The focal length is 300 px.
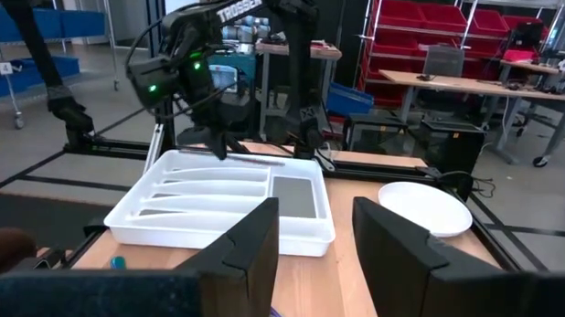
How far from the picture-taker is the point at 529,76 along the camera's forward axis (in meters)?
3.45

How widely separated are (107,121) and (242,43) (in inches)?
68.38

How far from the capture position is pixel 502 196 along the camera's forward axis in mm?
2453

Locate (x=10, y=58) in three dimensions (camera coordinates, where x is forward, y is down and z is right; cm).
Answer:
(293.9, -98.5, -268.7)

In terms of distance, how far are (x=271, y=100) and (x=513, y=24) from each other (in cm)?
334.2

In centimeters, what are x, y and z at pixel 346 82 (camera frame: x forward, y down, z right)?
(381.9, -98.5, 83.8)

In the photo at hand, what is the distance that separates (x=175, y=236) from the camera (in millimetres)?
487

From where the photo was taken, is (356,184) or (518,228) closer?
(356,184)

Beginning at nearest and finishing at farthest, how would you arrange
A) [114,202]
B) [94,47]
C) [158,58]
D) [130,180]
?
[158,58]
[114,202]
[130,180]
[94,47]

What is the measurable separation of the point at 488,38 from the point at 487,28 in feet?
0.41

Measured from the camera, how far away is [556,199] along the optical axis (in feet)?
8.06

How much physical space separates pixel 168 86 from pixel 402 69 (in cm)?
366.3

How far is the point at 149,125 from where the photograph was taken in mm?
3222

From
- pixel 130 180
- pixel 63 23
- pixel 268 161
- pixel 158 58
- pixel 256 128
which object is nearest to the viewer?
pixel 158 58

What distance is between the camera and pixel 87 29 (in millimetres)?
3801

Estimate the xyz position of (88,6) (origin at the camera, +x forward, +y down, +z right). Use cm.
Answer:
(432.1, -222.1, -284.1)

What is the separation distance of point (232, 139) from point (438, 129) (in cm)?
205.1

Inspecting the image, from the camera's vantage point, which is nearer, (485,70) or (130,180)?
(130,180)

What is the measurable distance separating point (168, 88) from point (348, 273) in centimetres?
43.0

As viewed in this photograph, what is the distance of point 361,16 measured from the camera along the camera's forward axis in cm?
355.3

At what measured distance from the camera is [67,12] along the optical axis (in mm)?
3520

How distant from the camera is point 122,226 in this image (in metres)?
0.48

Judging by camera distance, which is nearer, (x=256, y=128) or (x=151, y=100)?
(x=151, y=100)
